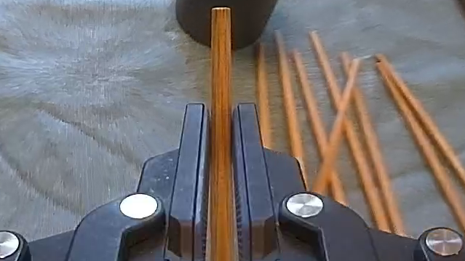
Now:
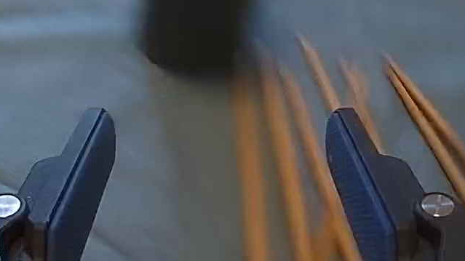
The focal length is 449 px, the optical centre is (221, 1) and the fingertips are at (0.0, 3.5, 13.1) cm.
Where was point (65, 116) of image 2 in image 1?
[118, 72]
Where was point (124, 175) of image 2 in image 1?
[166, 121]
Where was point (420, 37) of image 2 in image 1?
[409, 42]
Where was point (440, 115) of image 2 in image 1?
[420, 106]
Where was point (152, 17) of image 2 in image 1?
[195, 0]
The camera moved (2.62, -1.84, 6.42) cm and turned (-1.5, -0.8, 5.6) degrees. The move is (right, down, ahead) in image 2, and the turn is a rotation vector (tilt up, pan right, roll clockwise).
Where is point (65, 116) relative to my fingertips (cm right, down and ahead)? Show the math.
Same point in image 1: (118, 72)
Lens distortion: too large to triangulate
Depth ≈ 24.2 cm
Right of the camera ≈ -9.0 cm
Down from the camera ≈ 6.6 cm
Offset = (right, down, depth) - fingertips = (-9.0, 6.6, 24.2) - (0.0, 3.5, 13.1) = (-9.0, 3.1, 11.1) cm
Between the fingers? no
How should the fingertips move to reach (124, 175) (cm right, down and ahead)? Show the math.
Same point in image 1: (166, 121)
Lens distortion: too large to triangulate
Depth ≈ 22.4 cm
Right of the camera ≈ -5.2 cm
Down from the camera ≈ 9.3 cm
Offset = (right, down, depth) - fingertips = (-5.2, 9.3, 22.4) - (0.0, 3.5, 13.1) = (-5.2, 5.8, 9.3) cm
Between the fingers? no
